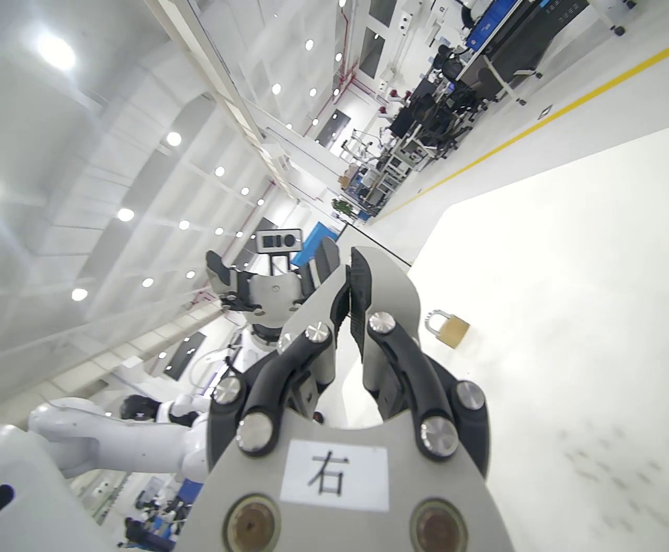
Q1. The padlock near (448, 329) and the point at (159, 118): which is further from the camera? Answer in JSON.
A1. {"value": "point at (159, 118)"}

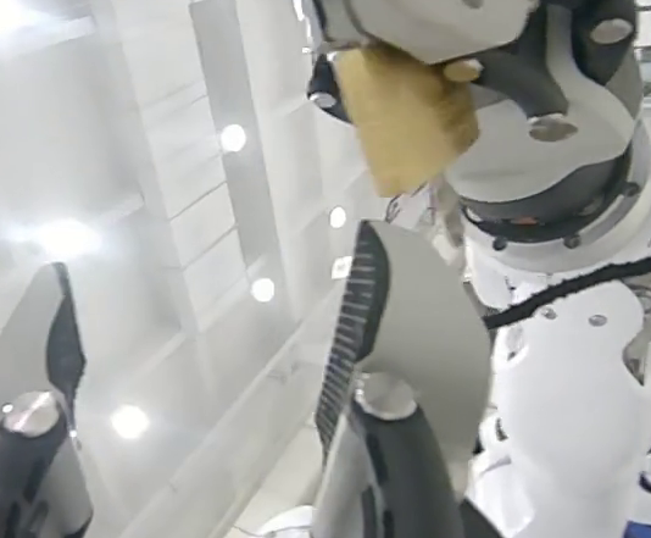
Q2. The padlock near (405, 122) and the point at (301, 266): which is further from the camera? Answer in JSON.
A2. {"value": "point at (301, 266)"}

